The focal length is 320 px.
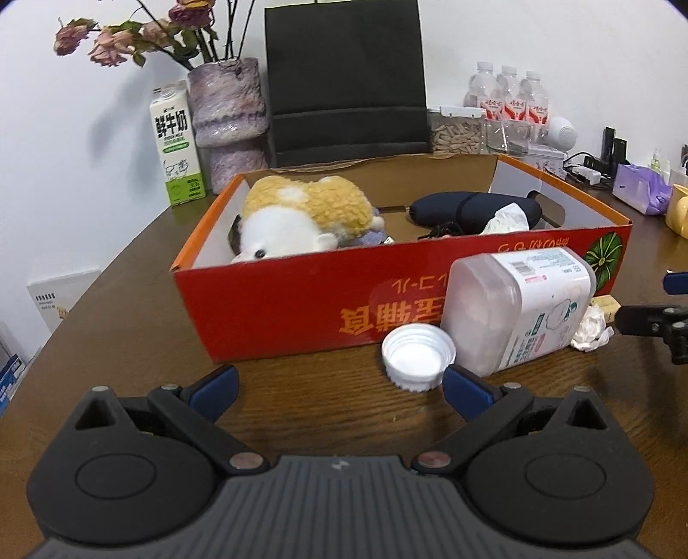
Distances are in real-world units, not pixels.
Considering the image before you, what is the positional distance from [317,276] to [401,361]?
0.211 feet

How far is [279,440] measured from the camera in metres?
0.150

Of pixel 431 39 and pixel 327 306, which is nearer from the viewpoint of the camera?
pixel 327 306

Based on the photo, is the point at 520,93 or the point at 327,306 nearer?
the point at 327,306

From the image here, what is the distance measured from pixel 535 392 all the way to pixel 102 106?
0.880m

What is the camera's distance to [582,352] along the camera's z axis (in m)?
0.170

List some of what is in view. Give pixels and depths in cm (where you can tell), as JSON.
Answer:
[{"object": "dark pouch", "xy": [469, 209], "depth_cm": 29.2}, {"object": "plush toy", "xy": [301, 219], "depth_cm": 20.7}, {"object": "crumpled tissue", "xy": [508, 219], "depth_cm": 23.7}, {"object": "red cardboard box", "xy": [280, 301], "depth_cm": 17.2}, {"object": "black paper bag", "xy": [344, 82], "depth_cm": 44.3}, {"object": "clear plastic jar", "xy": [516, 310]}]

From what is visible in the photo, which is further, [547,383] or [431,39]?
[431,39]

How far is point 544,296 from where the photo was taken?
0.133m

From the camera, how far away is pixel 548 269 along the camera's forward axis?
0.140m

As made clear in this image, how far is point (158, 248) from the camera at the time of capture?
376mm

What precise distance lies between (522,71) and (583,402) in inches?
29.19

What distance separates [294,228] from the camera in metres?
0.196

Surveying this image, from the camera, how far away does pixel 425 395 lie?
6.54 inches

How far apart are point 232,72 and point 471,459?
1.837ft

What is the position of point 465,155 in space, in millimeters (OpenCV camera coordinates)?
(156, -166, 359)

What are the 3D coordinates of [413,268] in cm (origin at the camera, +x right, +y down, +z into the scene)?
(3.8, -1.0, 16.7)

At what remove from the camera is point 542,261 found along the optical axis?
14.6 centimetres
